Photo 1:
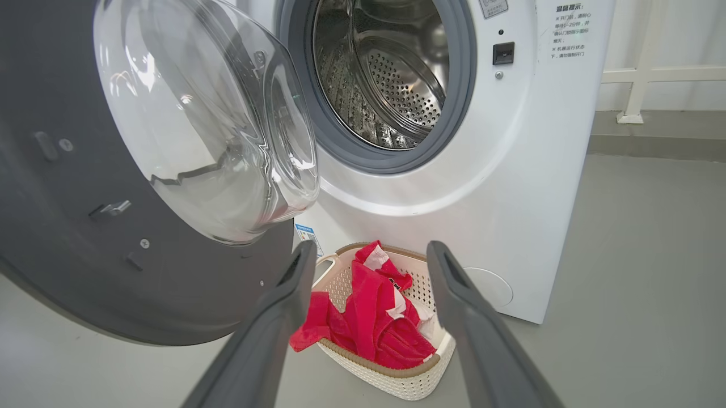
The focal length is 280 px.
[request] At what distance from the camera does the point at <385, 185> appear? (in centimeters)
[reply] 53.3 cm
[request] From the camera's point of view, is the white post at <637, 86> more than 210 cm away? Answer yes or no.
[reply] no
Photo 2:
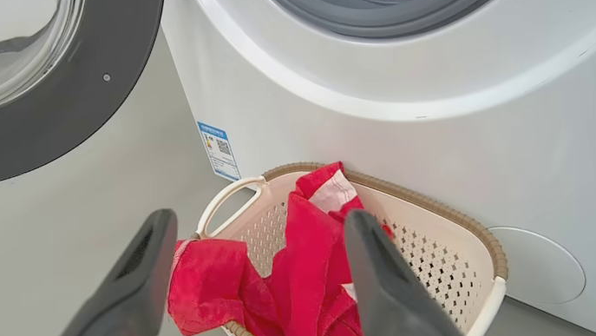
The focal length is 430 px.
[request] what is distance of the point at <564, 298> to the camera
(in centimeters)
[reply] 46.5 cm
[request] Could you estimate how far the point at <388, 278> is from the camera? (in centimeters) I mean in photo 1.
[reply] 60.5 cm
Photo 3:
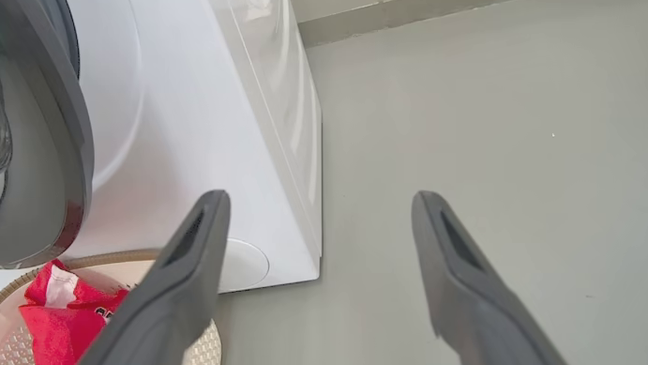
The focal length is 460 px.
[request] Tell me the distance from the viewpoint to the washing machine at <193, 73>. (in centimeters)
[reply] 42.7 cm
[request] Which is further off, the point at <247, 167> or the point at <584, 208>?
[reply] the point at <584, 208>
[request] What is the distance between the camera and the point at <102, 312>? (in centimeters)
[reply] 60.5 cm
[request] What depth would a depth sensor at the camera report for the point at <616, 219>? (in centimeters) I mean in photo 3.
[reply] 63.1 cm
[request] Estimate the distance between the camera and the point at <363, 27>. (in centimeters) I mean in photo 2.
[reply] 43.7 cm
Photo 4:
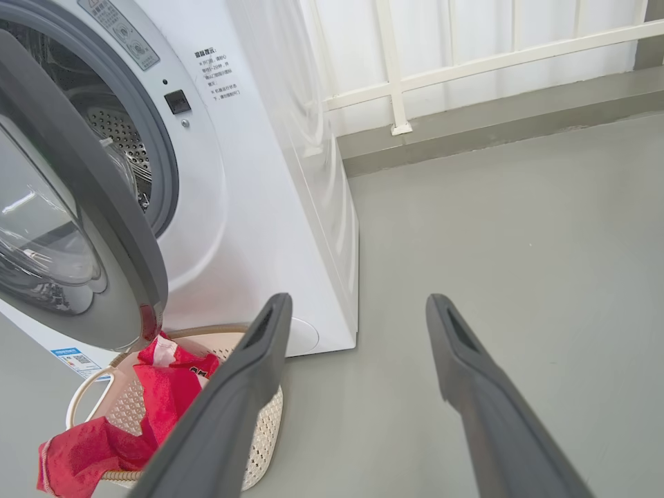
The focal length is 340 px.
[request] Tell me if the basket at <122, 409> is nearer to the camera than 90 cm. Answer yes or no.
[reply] yes
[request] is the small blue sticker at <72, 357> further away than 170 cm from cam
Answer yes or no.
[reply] no
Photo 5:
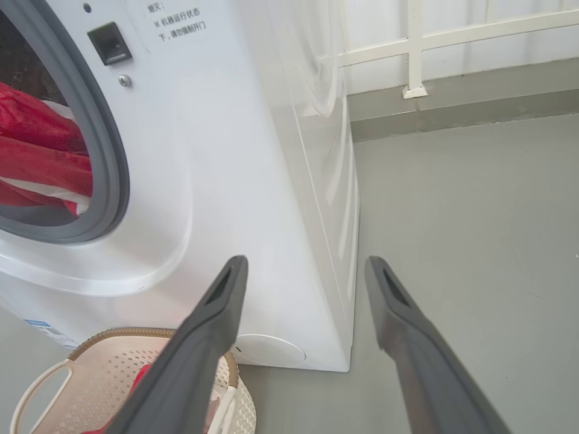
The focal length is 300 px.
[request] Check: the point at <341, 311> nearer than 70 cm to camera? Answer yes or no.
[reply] yes
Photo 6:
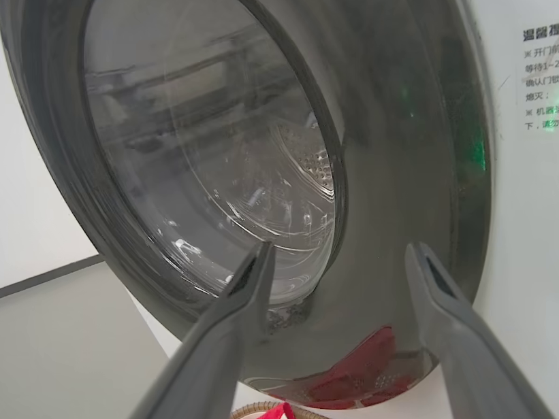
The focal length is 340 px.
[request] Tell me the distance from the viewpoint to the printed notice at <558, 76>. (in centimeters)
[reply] 13.9 cm
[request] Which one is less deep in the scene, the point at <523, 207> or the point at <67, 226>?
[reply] the point at <523, 207>
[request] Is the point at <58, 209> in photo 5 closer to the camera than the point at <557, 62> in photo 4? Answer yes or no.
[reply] yes
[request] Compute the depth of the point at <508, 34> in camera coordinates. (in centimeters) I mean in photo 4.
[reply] 120.2 cm
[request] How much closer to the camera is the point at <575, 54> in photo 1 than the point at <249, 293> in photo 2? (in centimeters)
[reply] 17.5 cm
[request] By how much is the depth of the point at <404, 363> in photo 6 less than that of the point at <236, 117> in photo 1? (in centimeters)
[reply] 5.9 cm
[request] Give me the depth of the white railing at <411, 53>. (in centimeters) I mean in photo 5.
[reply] 100.5 cm
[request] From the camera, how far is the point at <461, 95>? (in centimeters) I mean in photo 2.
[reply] 41.5 cm
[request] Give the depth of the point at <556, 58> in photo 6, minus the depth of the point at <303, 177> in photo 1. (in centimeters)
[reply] -20.8 cm
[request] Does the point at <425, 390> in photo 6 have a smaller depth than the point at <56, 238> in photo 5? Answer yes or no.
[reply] yes
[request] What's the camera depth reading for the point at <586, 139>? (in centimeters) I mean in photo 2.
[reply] 35.8 cm
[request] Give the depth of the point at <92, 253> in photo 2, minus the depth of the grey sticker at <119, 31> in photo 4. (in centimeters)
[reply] 32.9 cm
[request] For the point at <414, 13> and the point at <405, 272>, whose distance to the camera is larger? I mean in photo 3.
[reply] the point at <414, 13>
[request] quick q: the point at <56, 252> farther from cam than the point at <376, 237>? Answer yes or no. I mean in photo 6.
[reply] yes
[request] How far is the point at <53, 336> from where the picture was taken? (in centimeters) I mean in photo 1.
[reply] 84.3 cm
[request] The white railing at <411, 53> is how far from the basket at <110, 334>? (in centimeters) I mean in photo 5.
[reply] 113.9 cm
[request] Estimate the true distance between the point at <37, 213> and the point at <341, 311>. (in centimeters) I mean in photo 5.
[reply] 41.6 cm
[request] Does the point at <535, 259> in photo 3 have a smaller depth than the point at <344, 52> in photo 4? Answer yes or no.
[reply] yes
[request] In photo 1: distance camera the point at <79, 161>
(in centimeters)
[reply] 16.5 cm
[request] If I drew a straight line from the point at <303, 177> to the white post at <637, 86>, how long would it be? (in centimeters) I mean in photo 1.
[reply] 127.2 cm
